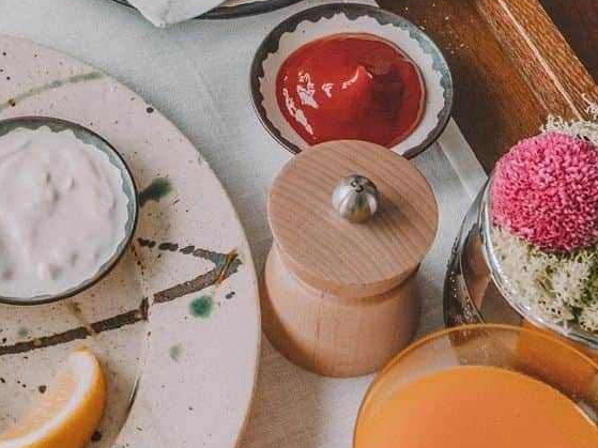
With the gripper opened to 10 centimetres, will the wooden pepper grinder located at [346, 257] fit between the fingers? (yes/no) Yes
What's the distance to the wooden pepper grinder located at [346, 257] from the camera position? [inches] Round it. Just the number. 23
